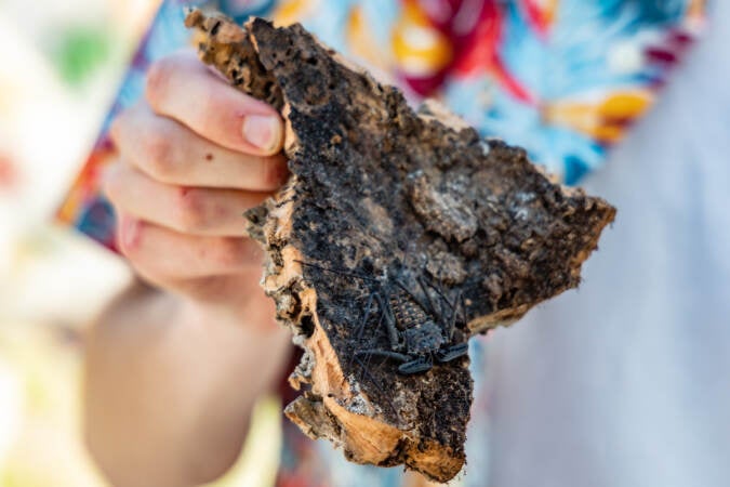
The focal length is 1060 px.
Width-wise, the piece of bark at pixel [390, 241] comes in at 10.9 centimeters.
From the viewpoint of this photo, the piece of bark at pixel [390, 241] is 34.9 centimeters away.
